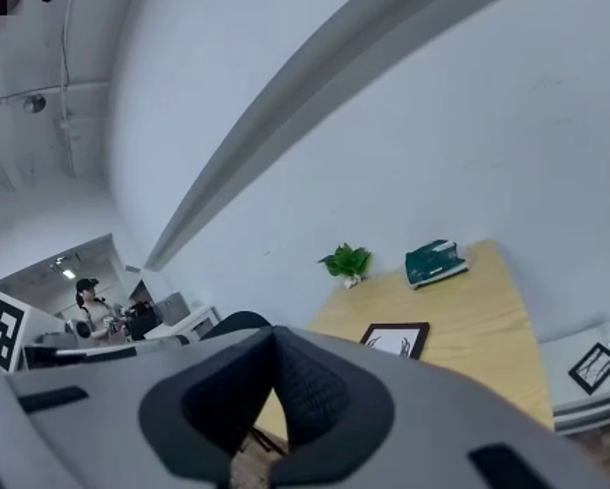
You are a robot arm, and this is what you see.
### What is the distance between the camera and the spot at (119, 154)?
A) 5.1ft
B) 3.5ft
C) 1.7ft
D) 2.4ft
A)

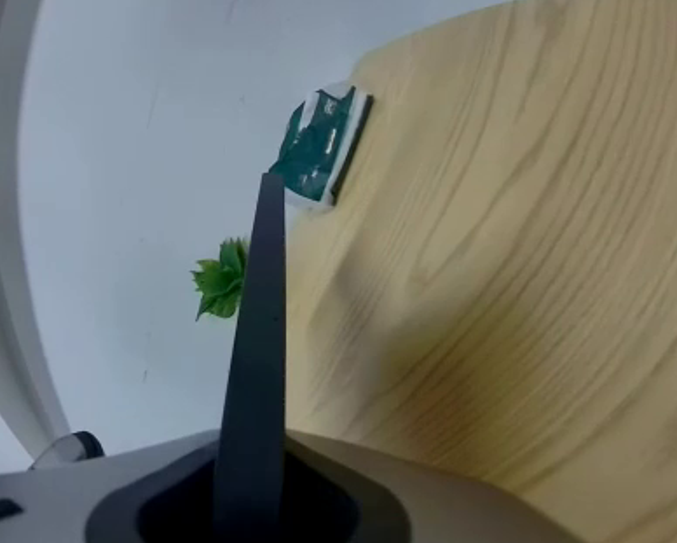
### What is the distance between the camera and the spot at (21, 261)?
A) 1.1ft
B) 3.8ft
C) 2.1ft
A)

